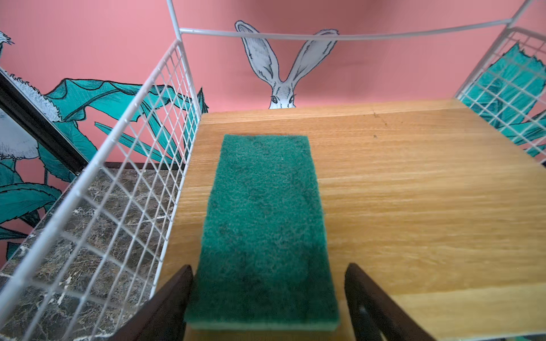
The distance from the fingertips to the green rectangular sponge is 0.7 cm.
